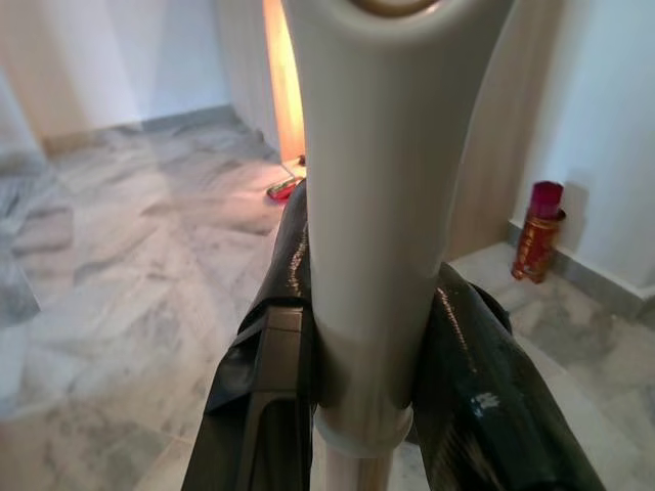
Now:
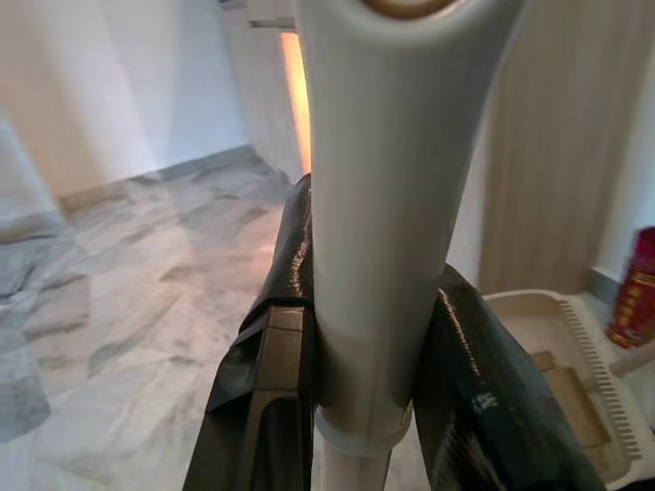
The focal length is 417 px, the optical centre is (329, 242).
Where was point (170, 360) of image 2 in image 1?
[146, 276]
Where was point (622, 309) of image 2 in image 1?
[522, 249]
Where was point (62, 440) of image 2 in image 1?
[51, 329]
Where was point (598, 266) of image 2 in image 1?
[513, 218]
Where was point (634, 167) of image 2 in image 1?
[540, 134]
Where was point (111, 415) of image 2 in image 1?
[93, 314]
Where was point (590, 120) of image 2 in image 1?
[503, 89]
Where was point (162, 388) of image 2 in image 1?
[138, 296]
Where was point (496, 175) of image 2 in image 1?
hidden
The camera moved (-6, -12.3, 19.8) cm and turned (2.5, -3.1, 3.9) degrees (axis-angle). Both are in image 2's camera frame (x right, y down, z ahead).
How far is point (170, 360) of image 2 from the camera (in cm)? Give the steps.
Match in image 1: (146, 276)
Lens distortion: small
Corrected for the turn = (146, 276) rotated by (-2.5, 3.1, -3.9) degrees = (175, 305)
Shift in y = 305 - 360 = -55 px
Pixels from centre = 305 - 242 = 63 px
Depth = (focal length * move down - pixels from centre * move ahead) / shift = (417 * (-12.3) - 63 * 19.8) / (-55) = (-5129.1 - 1247.4) / (-55) = -6376.5 / (-55) = 115.9 cm
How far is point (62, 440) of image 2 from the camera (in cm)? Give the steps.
Match in image 1: (51, 329)
Lens distortion: small
Corrected for the turn = (51, 329) rotated by (-2.5, 3.1, -3.9) degrees = (87, 363)
Shift in y = 363 - 440 = -77 px
Pixels from centre = 363 - 242 = 121 px
Depth = (focal length * move down - pixels from centre * move ahead) / shift = (417 * (-12.3) - 121 * 19.8) / (-77) = (-5129.1 - 2395.8) / (-77) = -7524.9 / (-77) = 97.7 cm
